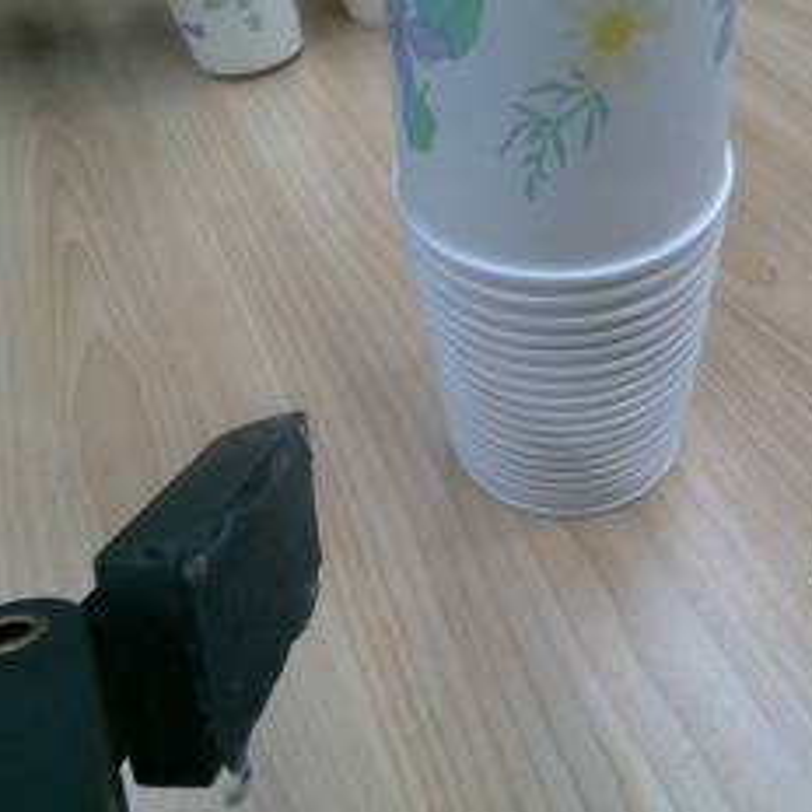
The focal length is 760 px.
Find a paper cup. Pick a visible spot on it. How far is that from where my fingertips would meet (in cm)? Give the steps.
Where the fingertips would meet: at (573, 463), depth ≈ 11.2 cm
Paper cup: at (243, 43), depth ≈ 35.0 cm
Ahead = object depth - fingertip depth = 35.0 - 11.2 = 23.8 cm
Right of the fingertips ≈ -13.4 cm
Down from the fingertips ≈ -18.0 cm
Total distance = √(ahead² + right² + down²) = √(23.8² + (-13.4)² + (-18.0)²) = 32.7 cm
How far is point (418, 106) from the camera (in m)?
0.130
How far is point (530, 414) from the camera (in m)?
0.184
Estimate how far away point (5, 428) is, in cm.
25.2
